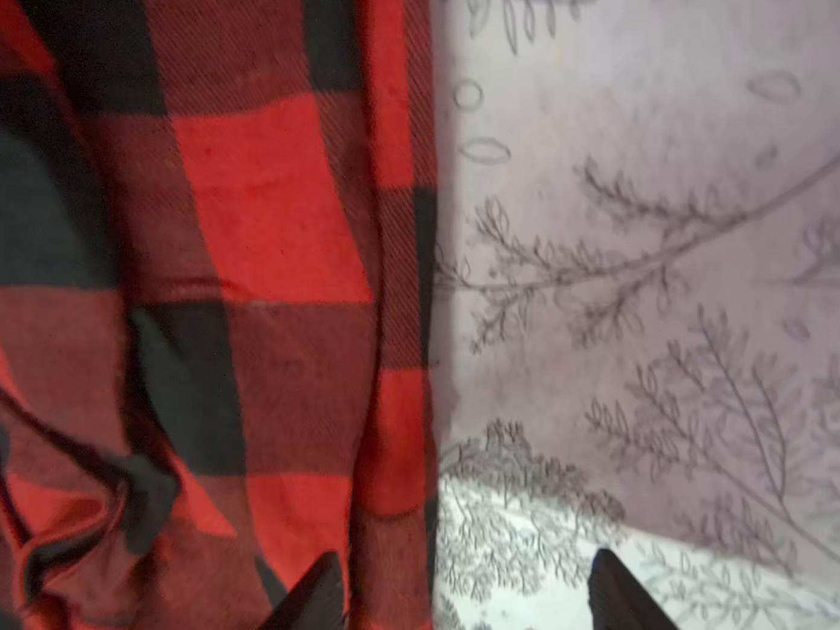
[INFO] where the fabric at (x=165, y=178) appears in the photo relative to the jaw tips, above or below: above
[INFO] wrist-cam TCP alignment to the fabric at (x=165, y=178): 0.064 m left, 0.078 m up
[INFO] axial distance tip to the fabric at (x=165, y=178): 0.033 m
